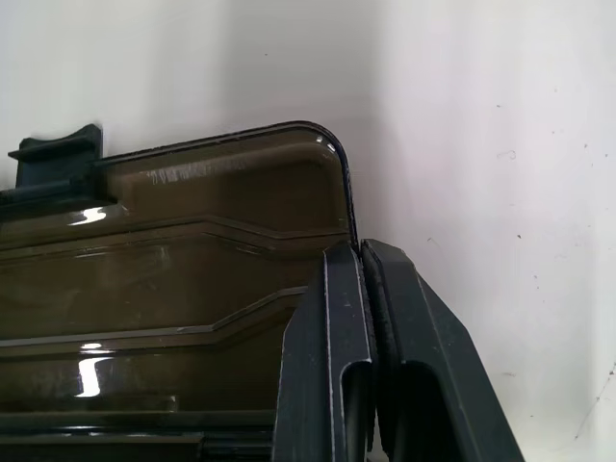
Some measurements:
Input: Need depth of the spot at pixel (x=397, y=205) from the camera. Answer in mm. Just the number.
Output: 109
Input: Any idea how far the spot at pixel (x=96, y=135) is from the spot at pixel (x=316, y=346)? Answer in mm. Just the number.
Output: 122
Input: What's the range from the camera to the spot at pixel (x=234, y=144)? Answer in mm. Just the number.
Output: 107
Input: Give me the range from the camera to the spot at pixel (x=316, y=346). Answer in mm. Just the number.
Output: 62
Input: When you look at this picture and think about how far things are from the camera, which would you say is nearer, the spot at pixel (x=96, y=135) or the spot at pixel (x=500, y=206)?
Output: spot at pixel (x=500, y=206)
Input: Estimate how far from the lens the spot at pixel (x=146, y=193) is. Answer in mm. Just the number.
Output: 118
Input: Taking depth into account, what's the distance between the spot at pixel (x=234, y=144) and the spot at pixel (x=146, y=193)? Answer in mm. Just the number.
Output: 34
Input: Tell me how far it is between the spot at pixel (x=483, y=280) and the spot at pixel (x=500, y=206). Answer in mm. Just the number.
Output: 21
